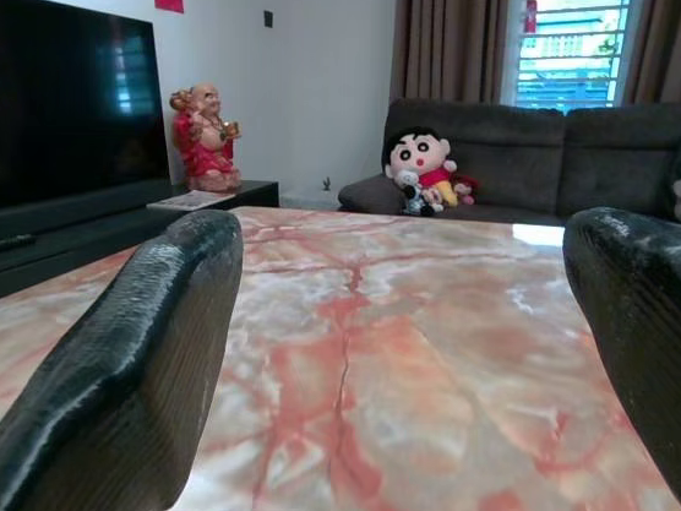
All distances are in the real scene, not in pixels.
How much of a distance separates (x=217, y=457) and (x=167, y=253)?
9.89 inches

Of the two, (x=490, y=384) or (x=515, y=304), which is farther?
(x=515, y=304)

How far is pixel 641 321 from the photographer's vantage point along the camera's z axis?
7.7cm

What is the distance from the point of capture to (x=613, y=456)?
289 mm

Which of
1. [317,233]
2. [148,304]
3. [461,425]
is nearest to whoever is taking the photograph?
[148,304]

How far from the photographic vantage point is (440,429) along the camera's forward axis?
1.023ft

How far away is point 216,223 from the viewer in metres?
0.09

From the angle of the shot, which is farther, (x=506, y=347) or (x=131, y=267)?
(x=506, y=347)

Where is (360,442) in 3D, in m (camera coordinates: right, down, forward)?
(0.012, 0.112, 0.300)

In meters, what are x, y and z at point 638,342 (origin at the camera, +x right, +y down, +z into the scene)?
(0.046, 0.013, 0.078)

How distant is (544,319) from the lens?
466 mm

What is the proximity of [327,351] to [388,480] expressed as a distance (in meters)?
0.15

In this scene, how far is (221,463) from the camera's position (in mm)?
283

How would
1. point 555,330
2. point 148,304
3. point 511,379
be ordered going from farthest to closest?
point 555,330, point 511,379, point 148,304

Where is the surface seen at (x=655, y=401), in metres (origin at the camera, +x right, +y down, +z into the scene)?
(0.047, 0.022, 0.076)

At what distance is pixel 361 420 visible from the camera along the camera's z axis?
320 mm

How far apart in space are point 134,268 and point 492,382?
0.34 m

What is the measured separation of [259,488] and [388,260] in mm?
398

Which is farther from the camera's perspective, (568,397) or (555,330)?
(555,330)

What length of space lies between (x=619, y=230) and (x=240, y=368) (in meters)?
0.34

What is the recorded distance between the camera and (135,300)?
0.205 feet

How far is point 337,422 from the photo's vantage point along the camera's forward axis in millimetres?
318

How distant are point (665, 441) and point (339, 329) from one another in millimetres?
375
